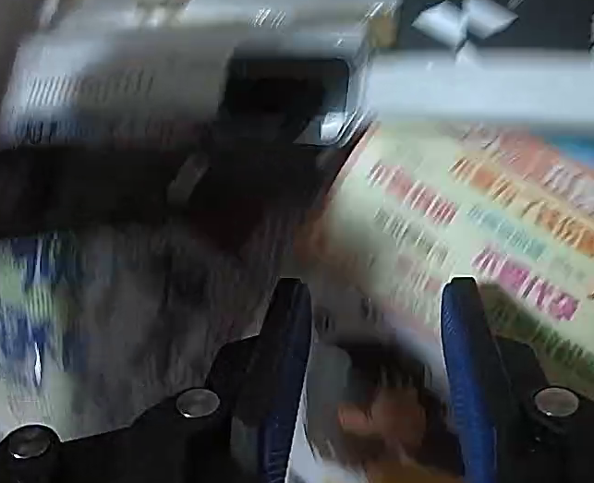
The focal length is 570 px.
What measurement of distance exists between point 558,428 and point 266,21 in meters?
0.14

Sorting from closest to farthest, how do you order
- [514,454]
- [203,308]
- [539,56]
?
[514,454] < [539,56] < [203,308]

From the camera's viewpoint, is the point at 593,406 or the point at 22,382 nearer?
the point at 593,406

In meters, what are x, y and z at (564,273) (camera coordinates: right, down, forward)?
(0.058, 0.009, 0.115)

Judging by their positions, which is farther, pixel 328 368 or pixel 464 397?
pixel 328 368

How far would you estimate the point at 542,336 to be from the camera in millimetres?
116

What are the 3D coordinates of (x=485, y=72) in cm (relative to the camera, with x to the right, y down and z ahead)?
(4.6, -4.1, 12.8)

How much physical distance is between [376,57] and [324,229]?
4.8cm

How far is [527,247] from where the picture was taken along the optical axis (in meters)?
0.12

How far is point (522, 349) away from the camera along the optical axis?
9.6 cm

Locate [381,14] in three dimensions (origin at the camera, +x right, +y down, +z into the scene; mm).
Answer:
(23, -63, 148)

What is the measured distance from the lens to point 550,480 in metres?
0.07

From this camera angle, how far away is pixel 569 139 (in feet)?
0.39

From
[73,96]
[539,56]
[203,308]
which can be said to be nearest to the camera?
[539,56]

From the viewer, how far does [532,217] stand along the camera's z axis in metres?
0.12

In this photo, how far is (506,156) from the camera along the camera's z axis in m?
0.12

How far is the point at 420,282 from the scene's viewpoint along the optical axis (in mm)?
129

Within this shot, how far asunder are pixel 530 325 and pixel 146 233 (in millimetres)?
116

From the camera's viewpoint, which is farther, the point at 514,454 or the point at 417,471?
the point at 417,471

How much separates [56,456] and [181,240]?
0.10 meters

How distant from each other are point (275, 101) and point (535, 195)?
7.6 centimetres

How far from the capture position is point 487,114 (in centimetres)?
12.8

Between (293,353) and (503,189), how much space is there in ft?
0.20
